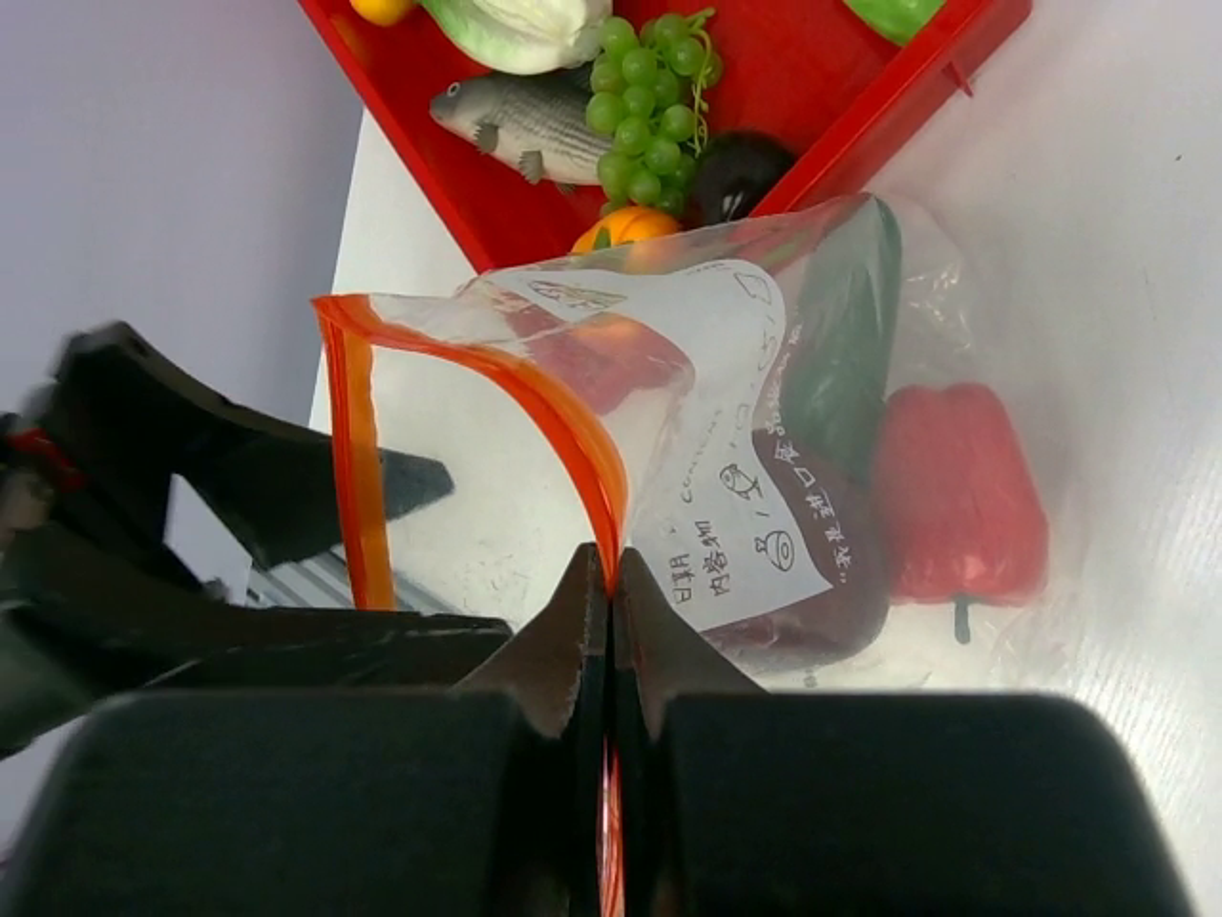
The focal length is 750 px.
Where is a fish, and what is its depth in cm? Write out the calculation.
Location: (524, 123)
Edge pixels: (518, 78), (522, 175)
Apparent span = √((522 − 518)² + (175 − 78)²) = 97 px
True span ≈ 5.9 cm
Depth = focal length × true span / apparent span = 750 × 5.9 / 97 = 45.6 cm
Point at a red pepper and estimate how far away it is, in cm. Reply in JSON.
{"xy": [961, 514], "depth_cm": 33.1}
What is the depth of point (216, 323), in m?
0.617
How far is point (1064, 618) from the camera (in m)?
0.336
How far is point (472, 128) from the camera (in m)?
0.462
